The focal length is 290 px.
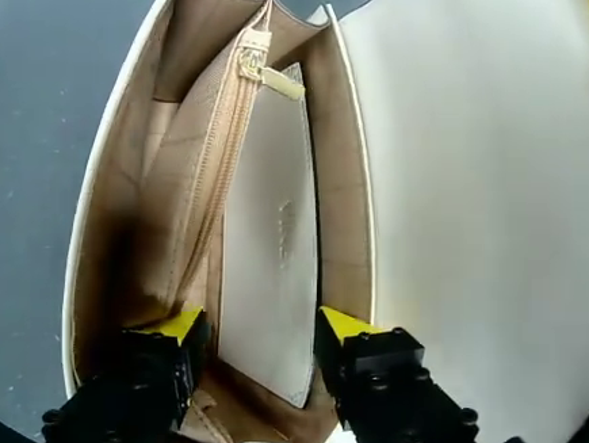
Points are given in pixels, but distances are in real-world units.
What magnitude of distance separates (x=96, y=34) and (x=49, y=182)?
4.54 inches

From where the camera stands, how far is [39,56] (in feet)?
0.370

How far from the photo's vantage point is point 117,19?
5.73 inches

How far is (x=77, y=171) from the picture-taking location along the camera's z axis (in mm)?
136

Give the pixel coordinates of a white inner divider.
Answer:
(274, 254)

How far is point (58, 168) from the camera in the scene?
0.420ft

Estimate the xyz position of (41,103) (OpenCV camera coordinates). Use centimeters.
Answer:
(-16.1, -7.5, 11.8)

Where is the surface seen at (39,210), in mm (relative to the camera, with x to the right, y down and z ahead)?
(-150, -4, 120)

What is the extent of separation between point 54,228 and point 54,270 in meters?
0.026

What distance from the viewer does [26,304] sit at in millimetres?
110

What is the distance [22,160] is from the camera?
0.112 meters

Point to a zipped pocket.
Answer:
(226, 145)

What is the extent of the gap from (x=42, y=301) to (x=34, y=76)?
150 millimetres

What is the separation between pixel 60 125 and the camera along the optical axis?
12.7 cm

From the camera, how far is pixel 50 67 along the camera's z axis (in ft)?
0.392

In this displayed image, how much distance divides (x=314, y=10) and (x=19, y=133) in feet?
1.036
